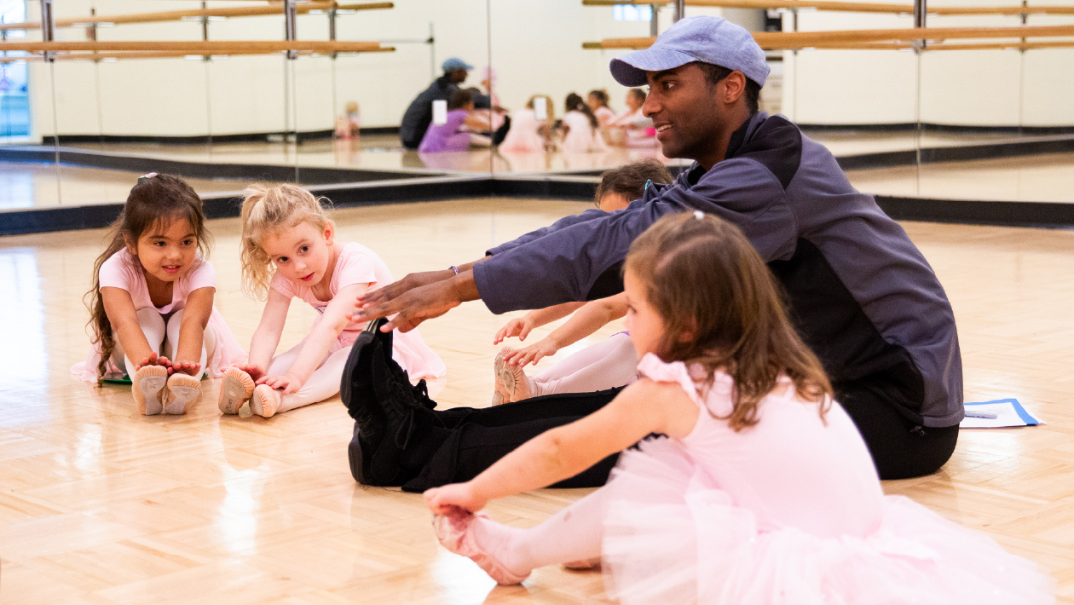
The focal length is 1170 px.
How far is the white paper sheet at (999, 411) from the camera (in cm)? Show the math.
Edge pixels: (959, 426), (1043, 422)
Physical size ≈ 16.4 cm
Apparent size = √((1043 - 959)² + (426 - 422)²) = 84 px
Depth = focal length × physical size / apparent size = 1170 × 16.4 / 84 = 228.4 cm
